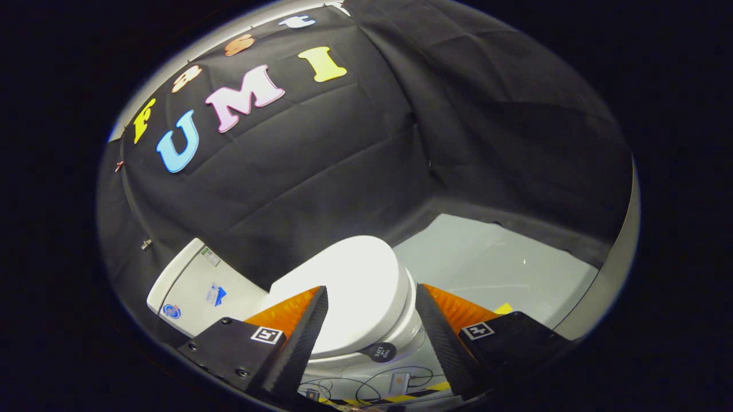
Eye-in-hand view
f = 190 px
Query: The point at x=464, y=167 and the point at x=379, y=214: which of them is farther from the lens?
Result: point at x=379, y=214
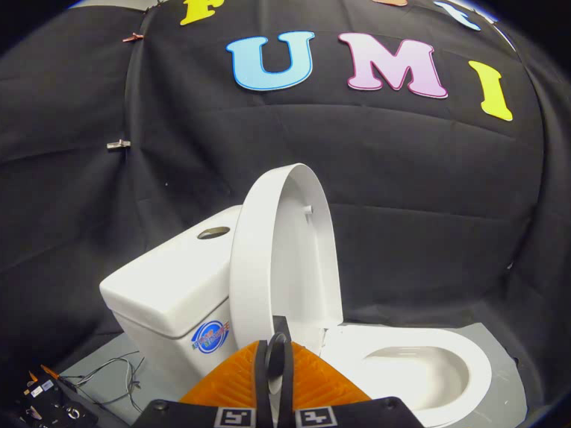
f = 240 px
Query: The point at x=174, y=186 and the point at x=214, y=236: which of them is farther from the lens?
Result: point at x=174, y=186
